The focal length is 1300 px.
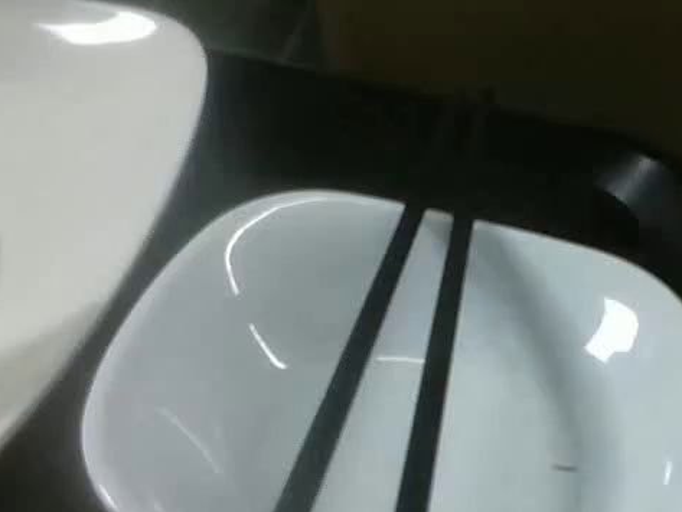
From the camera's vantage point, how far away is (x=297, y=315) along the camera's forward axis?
1.059ft

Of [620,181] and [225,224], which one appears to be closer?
[225,224]

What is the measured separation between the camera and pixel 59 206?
0.347m

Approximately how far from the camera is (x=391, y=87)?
15.64 inches

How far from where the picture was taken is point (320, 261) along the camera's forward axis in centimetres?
32.5

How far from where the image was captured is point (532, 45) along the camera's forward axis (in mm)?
372

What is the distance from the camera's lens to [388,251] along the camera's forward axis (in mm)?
327

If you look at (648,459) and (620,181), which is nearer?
(648,459)

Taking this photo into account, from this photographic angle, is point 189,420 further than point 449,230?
No

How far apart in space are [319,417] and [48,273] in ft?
0.252

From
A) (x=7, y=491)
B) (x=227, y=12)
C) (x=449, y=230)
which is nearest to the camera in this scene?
(x=7, y=491)

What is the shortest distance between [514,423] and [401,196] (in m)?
0.092

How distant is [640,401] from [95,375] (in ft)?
0.399

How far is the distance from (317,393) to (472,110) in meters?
0.124

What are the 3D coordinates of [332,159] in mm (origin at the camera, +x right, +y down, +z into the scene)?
(-2, -28, 383)

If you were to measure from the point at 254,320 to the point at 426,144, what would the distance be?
0.326ft

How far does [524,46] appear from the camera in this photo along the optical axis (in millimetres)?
374

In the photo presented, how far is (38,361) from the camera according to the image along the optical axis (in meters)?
0.287

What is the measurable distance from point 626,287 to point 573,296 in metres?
0.014

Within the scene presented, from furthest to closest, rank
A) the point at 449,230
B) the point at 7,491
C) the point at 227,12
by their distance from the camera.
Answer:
1. the point at 227,12
2. the point at 449,230
3. the point at 7,491

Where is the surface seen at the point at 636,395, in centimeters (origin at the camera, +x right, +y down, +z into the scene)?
(6.9, 3.3, 30.0)

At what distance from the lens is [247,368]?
0.310 meters

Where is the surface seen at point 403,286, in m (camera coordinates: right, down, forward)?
(0.015, 0.008, 0.329)
